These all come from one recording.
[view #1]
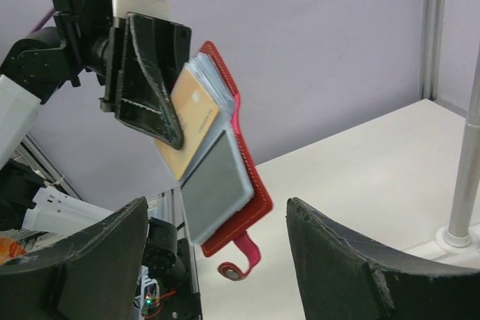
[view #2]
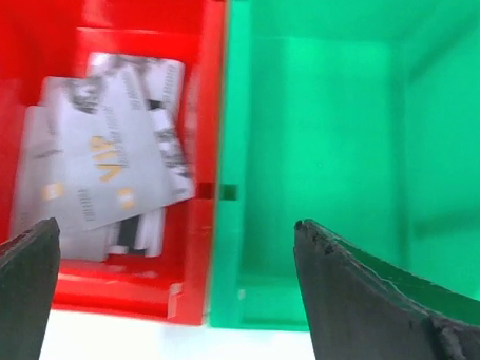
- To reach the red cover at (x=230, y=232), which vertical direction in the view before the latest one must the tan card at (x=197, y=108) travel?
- down
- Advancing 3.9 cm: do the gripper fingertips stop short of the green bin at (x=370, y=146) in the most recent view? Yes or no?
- yes
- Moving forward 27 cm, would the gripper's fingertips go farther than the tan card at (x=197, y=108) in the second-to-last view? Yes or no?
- yes
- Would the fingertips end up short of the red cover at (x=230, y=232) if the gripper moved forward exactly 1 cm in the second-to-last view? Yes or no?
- yes
